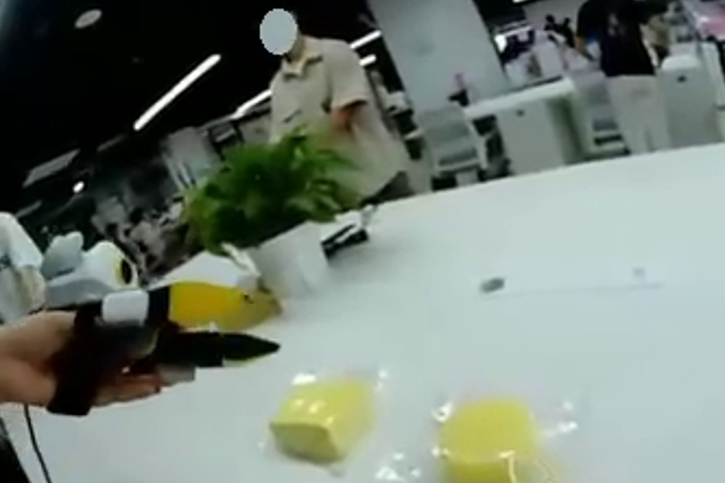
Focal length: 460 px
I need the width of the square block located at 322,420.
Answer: Approximately 10.2cm.
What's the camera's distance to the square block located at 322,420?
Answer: Approximately 43.0cm.
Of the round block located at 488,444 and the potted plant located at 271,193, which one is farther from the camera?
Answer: The potted plant.
